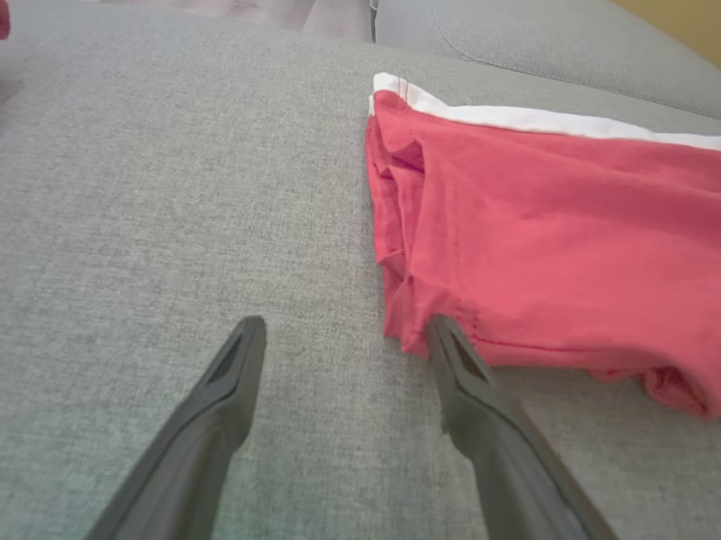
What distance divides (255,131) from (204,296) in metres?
0.096

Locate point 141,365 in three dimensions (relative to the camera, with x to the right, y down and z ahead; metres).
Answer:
(-0.058, 0.026, 0.105)

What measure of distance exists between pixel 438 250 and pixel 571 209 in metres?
0.069

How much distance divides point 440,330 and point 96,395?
8.8 centimetres

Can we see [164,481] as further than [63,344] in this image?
No

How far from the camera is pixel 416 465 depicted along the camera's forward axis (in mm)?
101

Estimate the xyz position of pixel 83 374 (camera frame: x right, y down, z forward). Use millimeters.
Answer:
(-72, 27, 101)

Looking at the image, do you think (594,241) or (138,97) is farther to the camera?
(138,97)

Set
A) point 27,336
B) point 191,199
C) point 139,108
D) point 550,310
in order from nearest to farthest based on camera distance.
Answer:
point 27,336 < point 550,310 < point 191,199 < point 139,108

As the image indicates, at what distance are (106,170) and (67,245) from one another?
0.040 metres

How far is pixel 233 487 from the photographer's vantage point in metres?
0.091

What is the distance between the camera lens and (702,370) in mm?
111

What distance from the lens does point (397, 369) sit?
117 millimetres

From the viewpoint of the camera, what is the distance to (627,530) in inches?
3.92

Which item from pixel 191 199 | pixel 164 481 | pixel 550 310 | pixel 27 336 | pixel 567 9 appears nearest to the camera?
pixel 164 481

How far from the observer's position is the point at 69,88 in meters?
0.192

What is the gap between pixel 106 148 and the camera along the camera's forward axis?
162mm

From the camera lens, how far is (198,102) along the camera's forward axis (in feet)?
0.650

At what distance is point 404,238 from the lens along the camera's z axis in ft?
0.464

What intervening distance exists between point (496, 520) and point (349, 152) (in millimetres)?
155

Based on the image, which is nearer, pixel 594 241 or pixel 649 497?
pixel 649 497

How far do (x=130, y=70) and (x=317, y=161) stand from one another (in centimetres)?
12.5

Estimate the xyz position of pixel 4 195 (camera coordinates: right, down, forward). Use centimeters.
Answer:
(-12.3, -2.6, 13.6)
